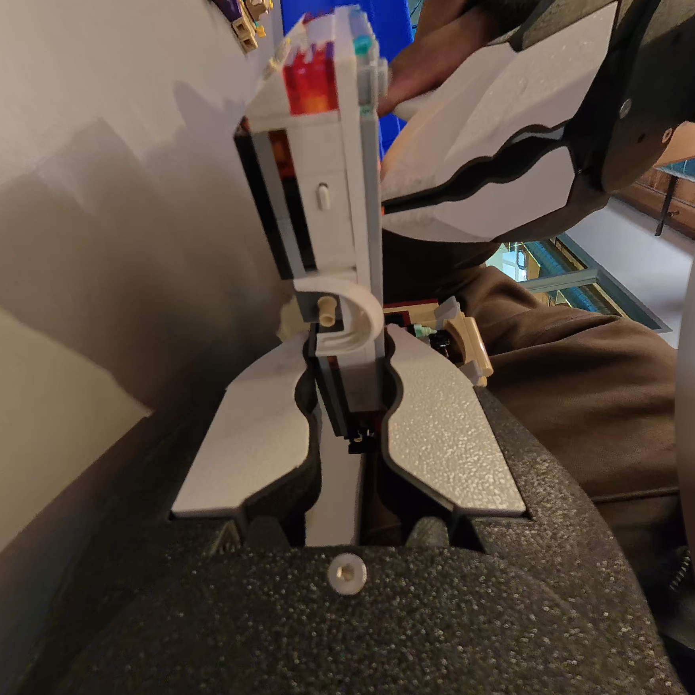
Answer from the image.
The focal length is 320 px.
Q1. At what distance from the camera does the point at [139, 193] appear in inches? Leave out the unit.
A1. 4.4

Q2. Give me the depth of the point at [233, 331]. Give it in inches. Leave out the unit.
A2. 5.8

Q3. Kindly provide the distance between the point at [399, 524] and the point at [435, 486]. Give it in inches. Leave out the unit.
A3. 9.6

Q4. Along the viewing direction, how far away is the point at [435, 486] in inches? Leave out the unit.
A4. 2.6

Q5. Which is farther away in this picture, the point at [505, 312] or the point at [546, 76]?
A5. point at [505, 312]

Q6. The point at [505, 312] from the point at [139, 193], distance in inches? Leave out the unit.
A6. 14.0

